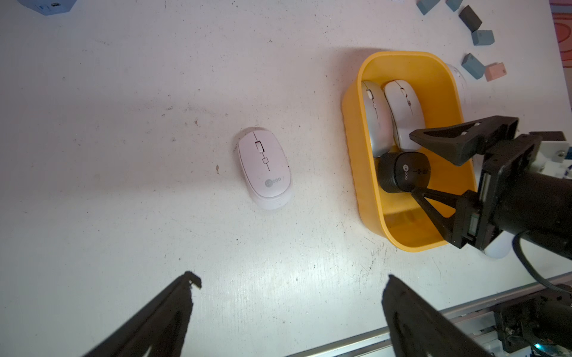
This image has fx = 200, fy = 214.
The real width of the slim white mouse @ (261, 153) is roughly 0.06 m.
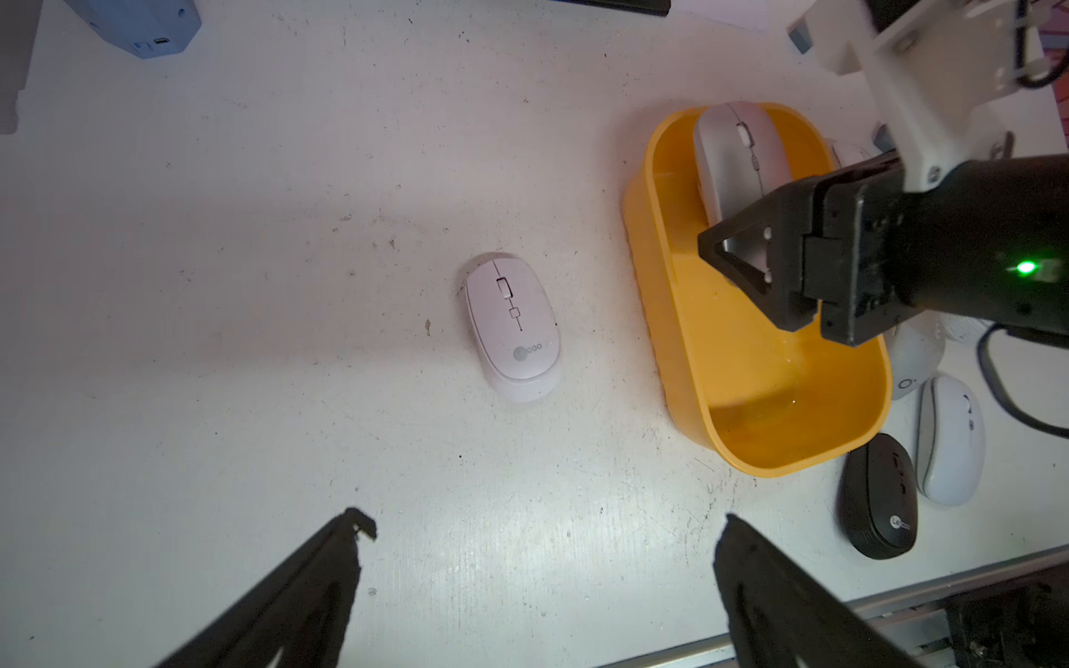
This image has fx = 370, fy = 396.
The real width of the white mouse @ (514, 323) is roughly 0.06 m.
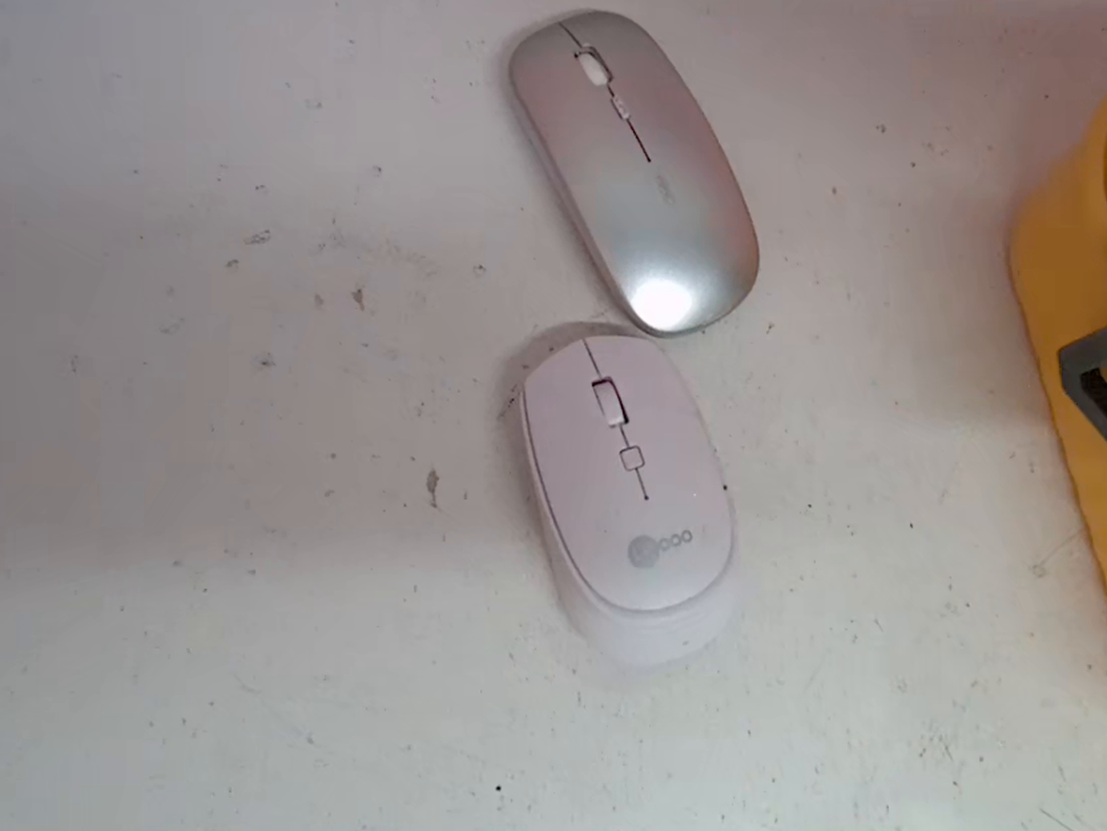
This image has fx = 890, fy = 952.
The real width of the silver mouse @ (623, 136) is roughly 0.06 m.
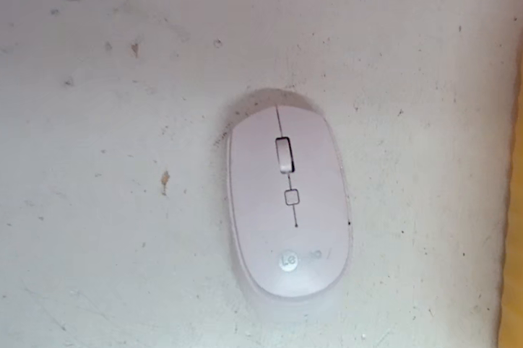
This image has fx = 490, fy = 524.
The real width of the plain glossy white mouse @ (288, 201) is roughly 0.06 m.
